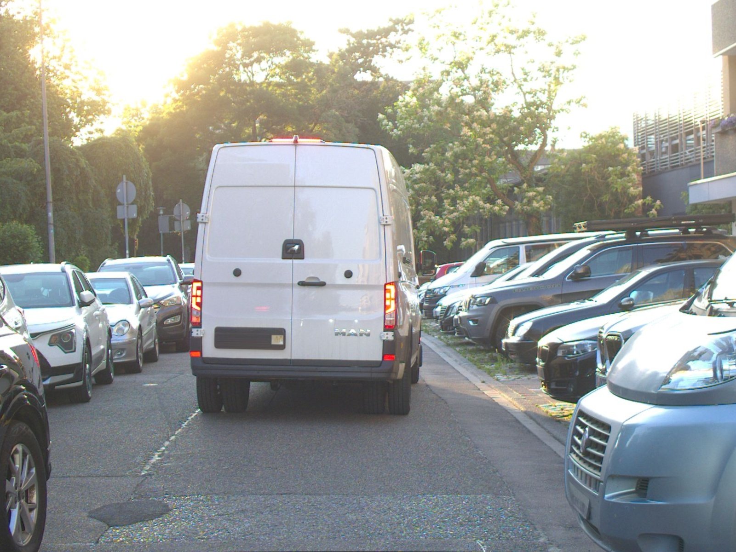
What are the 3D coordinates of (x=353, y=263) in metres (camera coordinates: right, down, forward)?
(-0.13, -0.11, 14.20)

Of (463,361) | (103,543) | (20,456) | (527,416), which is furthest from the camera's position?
(463,361)

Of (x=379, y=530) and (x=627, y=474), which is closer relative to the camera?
(x=627, y=474)

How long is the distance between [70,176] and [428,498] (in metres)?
39.5

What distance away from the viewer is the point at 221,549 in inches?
330

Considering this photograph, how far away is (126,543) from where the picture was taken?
8.73 meters

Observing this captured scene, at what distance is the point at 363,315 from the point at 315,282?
0.52 metres

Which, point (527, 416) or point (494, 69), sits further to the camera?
point (494, 69)

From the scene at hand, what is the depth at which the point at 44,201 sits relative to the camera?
4758 centimetres

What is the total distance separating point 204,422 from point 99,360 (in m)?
2.62

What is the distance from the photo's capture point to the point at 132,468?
11650 millimetres

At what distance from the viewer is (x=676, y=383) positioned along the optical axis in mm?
6639

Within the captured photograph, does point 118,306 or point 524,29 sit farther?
point 524,29

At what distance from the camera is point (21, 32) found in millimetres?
69639

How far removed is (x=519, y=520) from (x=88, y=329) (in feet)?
27.1

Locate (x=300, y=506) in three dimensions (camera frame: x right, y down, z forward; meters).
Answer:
(-0.41, 1.41, 9.67)

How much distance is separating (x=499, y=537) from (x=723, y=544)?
8.99ft

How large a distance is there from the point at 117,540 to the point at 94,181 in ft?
134

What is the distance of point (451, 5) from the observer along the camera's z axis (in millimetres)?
69833

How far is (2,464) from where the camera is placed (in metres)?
6.93

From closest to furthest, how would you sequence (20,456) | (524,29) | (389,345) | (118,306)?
(20,456)
(389,345)
(118,306)
(524,29)

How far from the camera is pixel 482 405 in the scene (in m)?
16.7

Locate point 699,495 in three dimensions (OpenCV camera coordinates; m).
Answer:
(1.32, 0.87, 6.29)
